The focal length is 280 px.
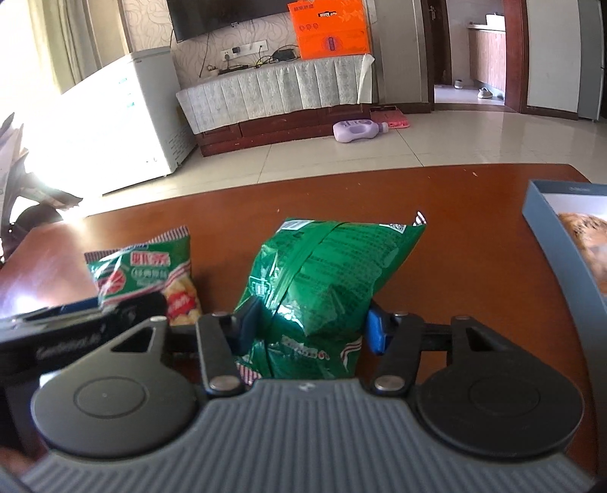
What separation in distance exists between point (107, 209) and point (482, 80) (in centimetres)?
388.5

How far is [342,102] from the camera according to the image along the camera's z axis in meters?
1.57

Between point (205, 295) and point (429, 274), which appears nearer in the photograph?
point (429, 274)

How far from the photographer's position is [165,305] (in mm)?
178

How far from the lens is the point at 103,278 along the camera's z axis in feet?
0.58

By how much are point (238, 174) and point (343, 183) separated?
128.9 cm

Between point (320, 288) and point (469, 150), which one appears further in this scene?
point (469, 150)

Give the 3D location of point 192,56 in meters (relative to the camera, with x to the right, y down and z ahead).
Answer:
(-0.893, -1.339, 1.715)

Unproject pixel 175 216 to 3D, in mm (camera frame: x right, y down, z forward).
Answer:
(-179, -20, 347)

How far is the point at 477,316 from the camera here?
6.59 inches

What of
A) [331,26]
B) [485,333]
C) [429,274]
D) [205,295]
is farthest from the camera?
[331,26]

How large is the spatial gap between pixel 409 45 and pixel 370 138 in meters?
0.85

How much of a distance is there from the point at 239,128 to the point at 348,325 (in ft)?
5.98

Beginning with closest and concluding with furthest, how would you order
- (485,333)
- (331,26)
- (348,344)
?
(485,333) → (348,344) → (331,26)

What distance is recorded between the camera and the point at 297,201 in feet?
1.05

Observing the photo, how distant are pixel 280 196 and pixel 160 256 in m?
0.17

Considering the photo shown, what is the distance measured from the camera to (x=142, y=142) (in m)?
1.51

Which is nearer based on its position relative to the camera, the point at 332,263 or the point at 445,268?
the point at 332,263

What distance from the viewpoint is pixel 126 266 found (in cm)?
18.3

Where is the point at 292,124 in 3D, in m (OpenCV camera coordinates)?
(-0.103, -0.678, 1.692)

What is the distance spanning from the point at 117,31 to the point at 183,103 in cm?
112.2

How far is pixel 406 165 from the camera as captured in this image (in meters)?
1.28

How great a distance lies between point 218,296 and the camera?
22.8cm
